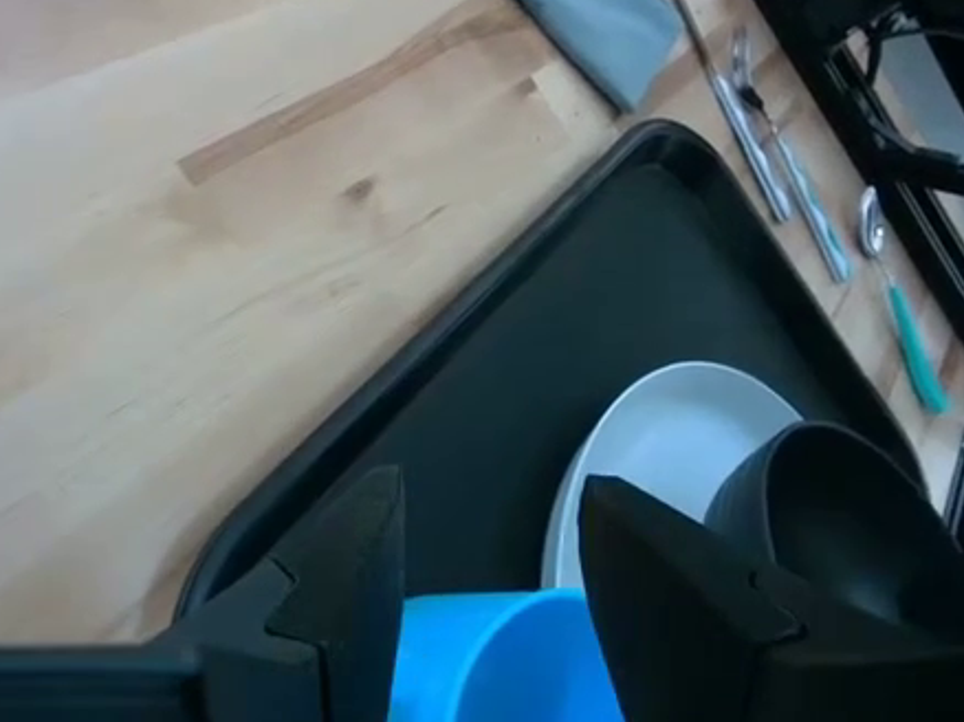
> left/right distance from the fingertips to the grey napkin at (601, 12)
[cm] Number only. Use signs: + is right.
10
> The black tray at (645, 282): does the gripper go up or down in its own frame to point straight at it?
down
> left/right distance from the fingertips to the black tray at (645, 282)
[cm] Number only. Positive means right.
12
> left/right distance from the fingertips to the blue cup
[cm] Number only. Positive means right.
2
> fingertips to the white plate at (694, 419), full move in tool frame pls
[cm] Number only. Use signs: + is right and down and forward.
14, 10, 27
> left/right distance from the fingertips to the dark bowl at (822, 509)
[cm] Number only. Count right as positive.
19
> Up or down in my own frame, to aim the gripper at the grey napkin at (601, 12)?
up
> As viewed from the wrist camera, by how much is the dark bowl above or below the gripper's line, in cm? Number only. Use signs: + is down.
13
